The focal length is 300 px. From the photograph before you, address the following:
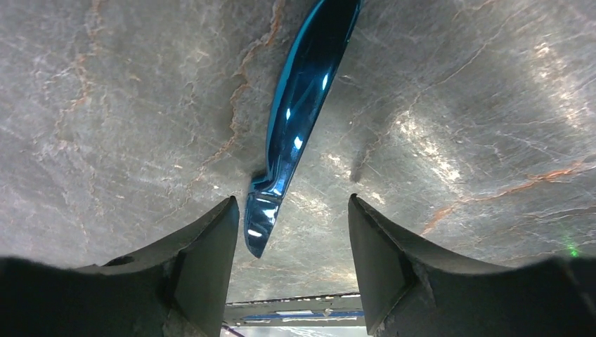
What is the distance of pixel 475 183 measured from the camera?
0.447 feet

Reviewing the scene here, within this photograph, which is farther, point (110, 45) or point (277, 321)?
point (277, 321)

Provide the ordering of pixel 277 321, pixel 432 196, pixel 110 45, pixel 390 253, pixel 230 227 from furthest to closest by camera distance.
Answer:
pixel 277 321, pixel 432 196, pixel 230 227, pixel 110 45, pixel 390 253

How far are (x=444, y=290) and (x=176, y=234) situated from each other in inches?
3.10

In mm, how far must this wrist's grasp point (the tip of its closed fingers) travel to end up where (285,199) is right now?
24

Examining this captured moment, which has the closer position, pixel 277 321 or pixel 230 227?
pixel 230 227

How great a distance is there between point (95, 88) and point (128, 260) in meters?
0.085

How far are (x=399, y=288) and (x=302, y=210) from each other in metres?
0.108

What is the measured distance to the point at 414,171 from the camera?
0.445 feet

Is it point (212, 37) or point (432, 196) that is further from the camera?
point (432, 196)

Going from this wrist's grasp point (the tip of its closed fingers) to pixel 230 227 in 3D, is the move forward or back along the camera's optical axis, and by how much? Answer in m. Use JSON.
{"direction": "back", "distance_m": 0.021}

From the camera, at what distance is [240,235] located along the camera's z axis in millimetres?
226

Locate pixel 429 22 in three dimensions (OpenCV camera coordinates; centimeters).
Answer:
(3.7, -4.1, 8.3)

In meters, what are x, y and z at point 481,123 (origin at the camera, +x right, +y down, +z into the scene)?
(0.066, -0.017, 0.108)

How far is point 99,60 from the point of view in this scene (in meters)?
0.112

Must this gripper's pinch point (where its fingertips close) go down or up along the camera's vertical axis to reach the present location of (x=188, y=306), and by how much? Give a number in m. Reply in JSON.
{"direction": "down", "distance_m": 0.020}

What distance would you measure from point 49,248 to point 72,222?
0.134 meters

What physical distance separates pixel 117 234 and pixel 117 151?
5.65 inches

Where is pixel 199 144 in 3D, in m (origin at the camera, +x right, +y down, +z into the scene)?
(-0.046, -0.012, 0.144)

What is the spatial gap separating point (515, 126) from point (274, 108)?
87mm

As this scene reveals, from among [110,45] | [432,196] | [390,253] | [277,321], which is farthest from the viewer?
[277,321]

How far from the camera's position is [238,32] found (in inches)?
3.72

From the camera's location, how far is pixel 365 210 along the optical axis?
0.122 metres

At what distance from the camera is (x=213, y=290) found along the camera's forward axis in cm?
10.3

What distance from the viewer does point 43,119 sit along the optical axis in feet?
0.480

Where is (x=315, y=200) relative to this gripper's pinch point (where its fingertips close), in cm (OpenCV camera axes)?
(1.2, 0.0, 1.9)

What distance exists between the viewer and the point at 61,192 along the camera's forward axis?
0.214 metres
